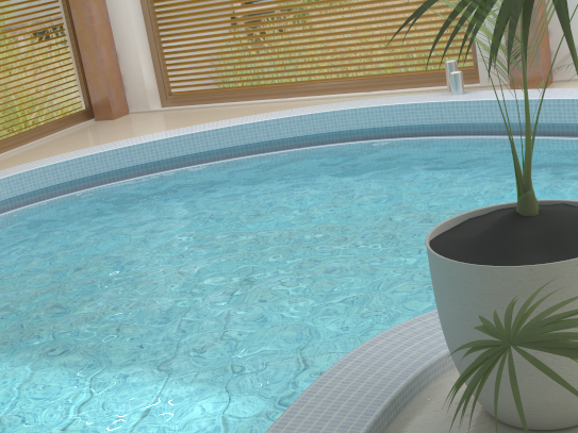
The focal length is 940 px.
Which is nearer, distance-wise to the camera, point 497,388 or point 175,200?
point 497,388

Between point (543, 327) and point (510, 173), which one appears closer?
point (543, 327)

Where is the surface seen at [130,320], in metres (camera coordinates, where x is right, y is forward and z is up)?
(-0.93, 5.49, -0.61)

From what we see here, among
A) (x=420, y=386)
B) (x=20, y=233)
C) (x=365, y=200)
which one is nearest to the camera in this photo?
(x=420, y=386)

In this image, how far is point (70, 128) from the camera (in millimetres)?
10815

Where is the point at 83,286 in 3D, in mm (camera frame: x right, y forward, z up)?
(-1367, 6209, -468)

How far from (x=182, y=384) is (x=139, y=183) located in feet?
14.6

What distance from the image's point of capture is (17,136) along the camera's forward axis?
33.9 feet

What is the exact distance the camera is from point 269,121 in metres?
8.97

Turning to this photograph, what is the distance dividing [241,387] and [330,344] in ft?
1.83

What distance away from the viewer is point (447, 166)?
7.58 meters

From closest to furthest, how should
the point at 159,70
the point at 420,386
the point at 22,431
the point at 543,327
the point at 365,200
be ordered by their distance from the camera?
the point at 543,327 → the point at 420,386 → the point at 22,431 → the point at 365,200 → the point at 159,70

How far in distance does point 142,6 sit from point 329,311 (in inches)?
266

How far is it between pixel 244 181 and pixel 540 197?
2711 mm

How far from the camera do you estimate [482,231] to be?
328 cm

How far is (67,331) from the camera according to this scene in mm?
5483

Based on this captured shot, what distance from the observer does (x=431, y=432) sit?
3.33 m

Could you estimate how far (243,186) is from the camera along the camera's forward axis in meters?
8.04

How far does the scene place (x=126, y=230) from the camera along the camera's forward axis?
289 inches

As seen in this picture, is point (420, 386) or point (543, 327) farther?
point (420, 386)

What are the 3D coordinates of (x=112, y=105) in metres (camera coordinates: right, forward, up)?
(-2.08, 10.98, 1.30)

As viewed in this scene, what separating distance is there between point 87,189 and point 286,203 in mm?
2466

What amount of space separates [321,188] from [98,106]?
4.45m
